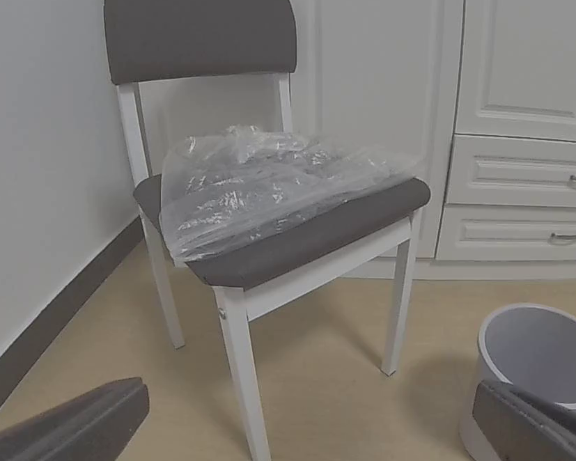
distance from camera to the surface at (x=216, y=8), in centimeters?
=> About 58.5 cm from the camera.
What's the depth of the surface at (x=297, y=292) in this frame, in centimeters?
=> It's roughly 45.0 cm from the lens.
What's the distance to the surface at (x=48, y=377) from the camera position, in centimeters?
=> It's about 74.2 cm away.
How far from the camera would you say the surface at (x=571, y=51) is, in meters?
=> The surface at (x=571, y=51) sits about 0.651 m away.
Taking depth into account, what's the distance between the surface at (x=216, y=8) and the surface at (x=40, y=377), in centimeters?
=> It's about 90.1 cm.
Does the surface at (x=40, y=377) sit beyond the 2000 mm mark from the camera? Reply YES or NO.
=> NO.
